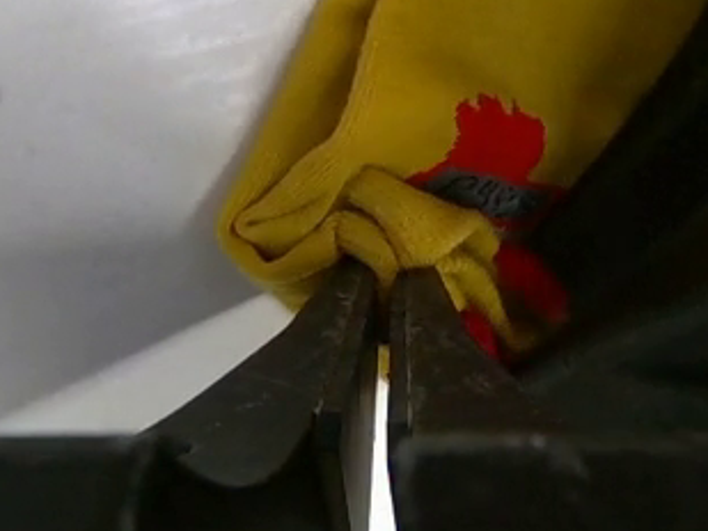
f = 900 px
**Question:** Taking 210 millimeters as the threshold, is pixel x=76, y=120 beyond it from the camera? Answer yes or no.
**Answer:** no

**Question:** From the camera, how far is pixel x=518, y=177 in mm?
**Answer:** 148 millimeters

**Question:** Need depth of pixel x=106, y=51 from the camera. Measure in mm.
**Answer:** 113 millimeters

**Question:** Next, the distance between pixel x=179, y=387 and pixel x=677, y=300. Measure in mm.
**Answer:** 82 millimeters

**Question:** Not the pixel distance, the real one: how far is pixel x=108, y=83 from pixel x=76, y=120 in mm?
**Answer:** 6 millimeters

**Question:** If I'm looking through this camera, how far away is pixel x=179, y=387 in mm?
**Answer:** 155 millimeters

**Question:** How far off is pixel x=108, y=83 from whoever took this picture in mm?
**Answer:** 115 millimeters

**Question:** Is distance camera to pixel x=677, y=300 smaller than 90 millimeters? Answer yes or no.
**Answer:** no

